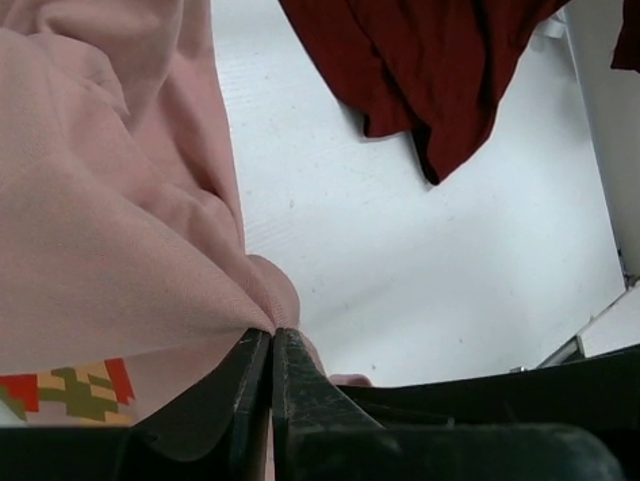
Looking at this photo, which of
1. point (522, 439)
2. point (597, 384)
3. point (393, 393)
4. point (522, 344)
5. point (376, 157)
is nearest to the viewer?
point (522, 439)

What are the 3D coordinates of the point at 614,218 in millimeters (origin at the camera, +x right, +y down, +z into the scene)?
(371, -26, 685)

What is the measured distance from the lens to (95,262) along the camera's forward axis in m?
0.148

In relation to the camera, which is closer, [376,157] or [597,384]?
[597,384]

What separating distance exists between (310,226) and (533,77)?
13.51 inches

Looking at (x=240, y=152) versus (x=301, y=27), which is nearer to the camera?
(x=240, y=152)

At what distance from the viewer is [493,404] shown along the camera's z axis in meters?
0.158

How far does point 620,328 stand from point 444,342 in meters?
0.315

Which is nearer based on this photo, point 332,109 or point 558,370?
point 558,370

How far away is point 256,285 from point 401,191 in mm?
302

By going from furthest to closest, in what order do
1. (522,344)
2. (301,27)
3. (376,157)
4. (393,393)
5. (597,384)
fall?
1. (522,344)
2. (376,157)
3. (301,27)
4. (393,393)
5. (597,384)

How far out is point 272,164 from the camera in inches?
14.78

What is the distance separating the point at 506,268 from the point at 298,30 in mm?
299

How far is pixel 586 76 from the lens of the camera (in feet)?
2.149

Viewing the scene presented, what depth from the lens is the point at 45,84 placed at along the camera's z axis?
0.165 metres

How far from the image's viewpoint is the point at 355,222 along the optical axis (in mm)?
416

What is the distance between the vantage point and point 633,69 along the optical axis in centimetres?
57.9

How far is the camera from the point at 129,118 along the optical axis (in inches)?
10.89

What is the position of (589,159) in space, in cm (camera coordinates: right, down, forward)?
(31.5, -9.4, 64.2)

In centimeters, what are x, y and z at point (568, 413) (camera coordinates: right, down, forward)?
(6.6, 4.6, 14.0)

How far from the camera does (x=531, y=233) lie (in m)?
0.558

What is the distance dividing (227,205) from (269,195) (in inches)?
2.24

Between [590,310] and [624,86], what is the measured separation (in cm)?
26.7
